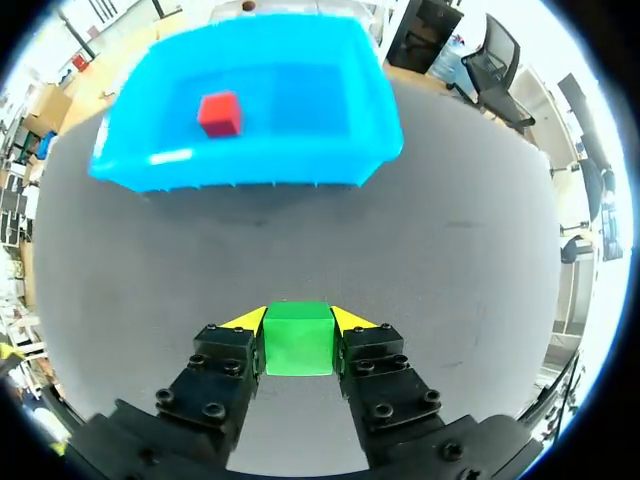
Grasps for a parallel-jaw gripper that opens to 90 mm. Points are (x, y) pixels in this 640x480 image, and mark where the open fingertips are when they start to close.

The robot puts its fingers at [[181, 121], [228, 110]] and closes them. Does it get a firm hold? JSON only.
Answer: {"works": false, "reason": "finger_hits_object"}

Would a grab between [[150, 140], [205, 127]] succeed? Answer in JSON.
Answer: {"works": false, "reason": "finger_hits_object"}

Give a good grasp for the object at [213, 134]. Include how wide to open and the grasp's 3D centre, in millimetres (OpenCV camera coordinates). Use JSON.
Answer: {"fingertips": [[192, 126], [261, 119]], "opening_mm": 69, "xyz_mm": [-77, -103, 166]}

